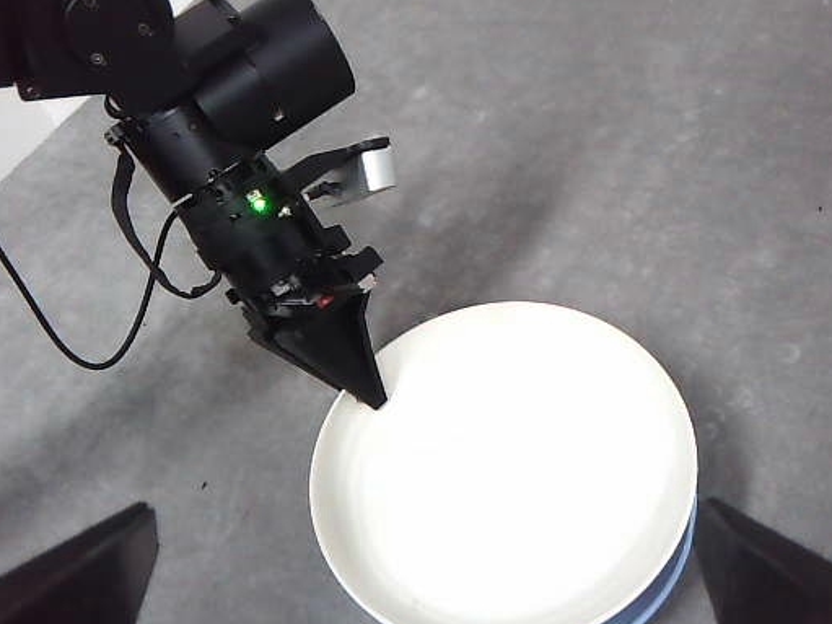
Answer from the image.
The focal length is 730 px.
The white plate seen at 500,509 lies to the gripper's right.
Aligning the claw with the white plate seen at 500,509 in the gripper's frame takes 2 inches to the right and 6 inches down.
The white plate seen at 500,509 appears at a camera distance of 15 inches.
